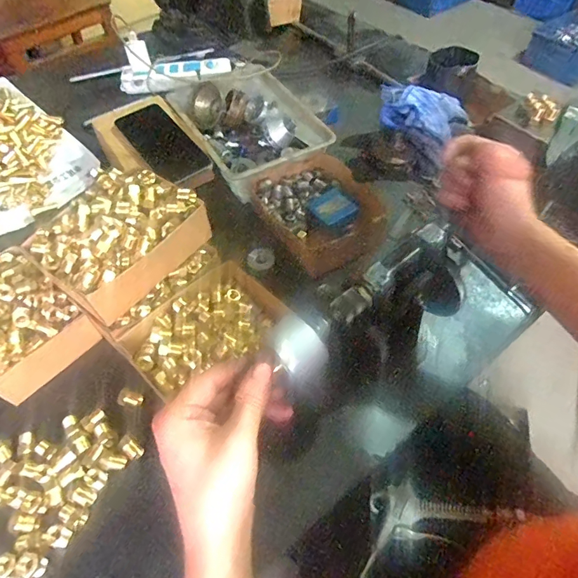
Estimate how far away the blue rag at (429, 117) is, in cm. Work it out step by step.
Opposite edges: (381, 97), (469, 124)
True span ~ 14.1 cm
Span in the image = sqrt((469 - 381)**2 + (124 - 97)**2) = 92 px
Focal length ~ 410 px
Distance from the camera = focal length * true span / span in the image = 410 * 14.1 / 92 = 62.8 cm
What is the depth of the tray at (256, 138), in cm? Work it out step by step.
Opposite edges: (168, 92), (246, 203)
True span ~ 21.6 cm
Span in the image = sqrt((246 - 168)**2 + (203 - 92)**2) = 136 px
Distance from the camera = focal length * true span / span in the image = 410 * 21.6 / 136 = 65.1 cm
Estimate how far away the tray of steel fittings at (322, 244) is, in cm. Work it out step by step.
Opposite edges: (281, 164), (360, 266)
True span ~ 17.9 cm
Span in the image = sqrt((360 - 281)**2 + (266 - 164)**2) = 129 px
Distance from the camera = focal length * true span / span in the image = 410 * 17.9 / 129 = 56.9 cm
